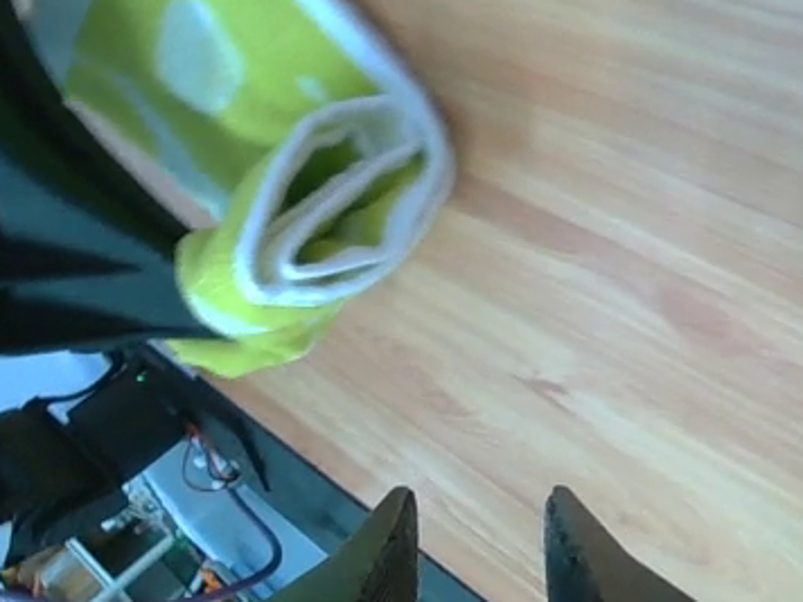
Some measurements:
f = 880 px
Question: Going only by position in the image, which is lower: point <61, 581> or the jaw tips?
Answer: Point <61, 581> is lower in the image.

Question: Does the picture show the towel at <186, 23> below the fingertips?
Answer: No.

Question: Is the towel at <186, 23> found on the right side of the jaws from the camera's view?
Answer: No.

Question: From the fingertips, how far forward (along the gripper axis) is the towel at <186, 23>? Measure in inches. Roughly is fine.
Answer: 6 inches in the pointing direction.

